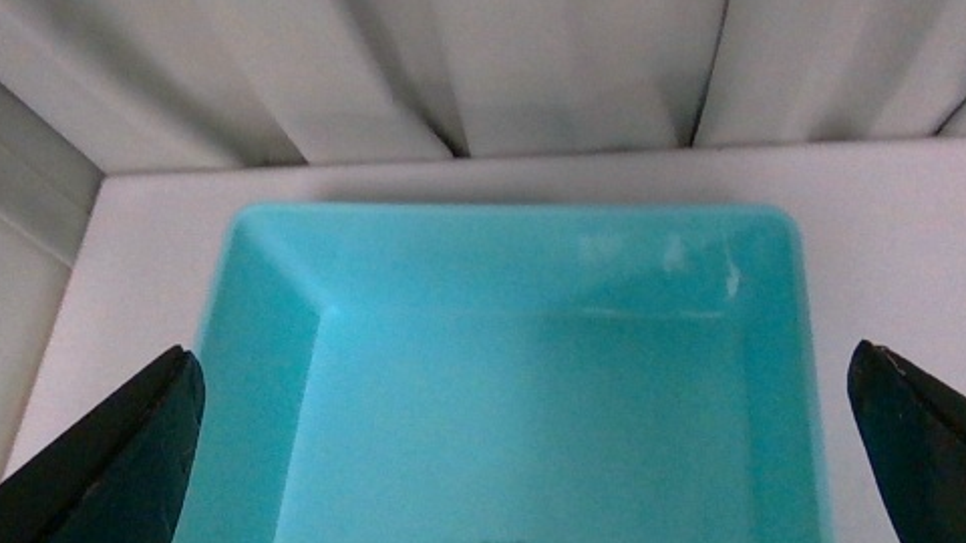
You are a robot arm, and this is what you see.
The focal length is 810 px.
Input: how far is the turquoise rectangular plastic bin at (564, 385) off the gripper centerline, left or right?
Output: Right by 2.1in
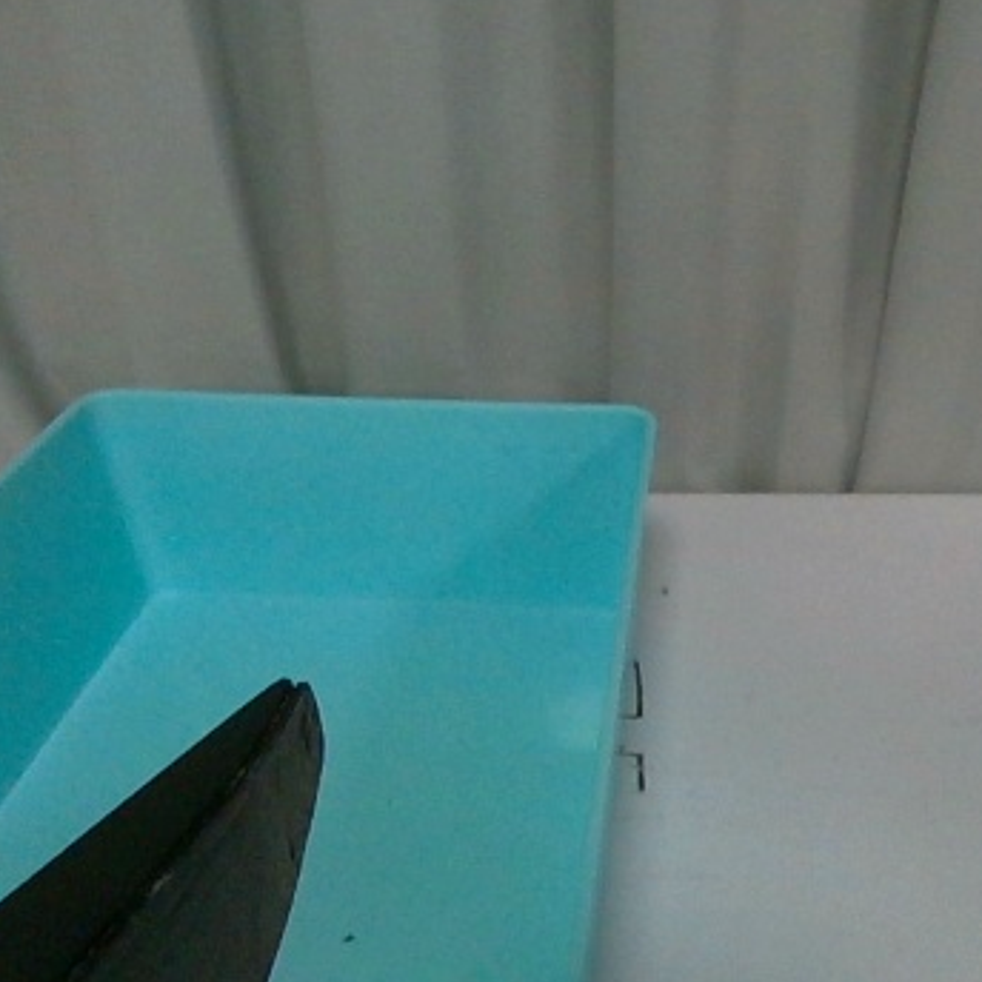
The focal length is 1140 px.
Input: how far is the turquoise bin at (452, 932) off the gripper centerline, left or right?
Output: Left by 3.0in
